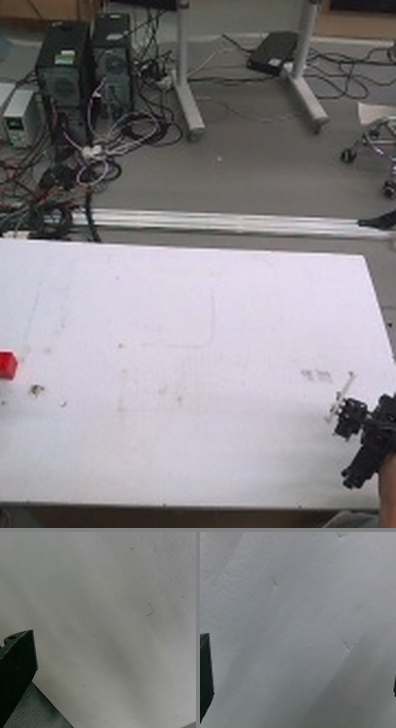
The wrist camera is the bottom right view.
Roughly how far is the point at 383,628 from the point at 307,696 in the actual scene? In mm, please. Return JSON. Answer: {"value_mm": 46}
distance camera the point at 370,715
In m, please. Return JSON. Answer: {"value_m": 0.126}
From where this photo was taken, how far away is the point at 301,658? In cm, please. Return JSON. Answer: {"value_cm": 12.6}
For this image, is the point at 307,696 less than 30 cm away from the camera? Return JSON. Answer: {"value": true}
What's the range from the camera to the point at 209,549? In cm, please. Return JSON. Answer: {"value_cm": 12.4}
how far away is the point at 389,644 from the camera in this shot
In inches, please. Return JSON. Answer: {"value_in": 4.8}
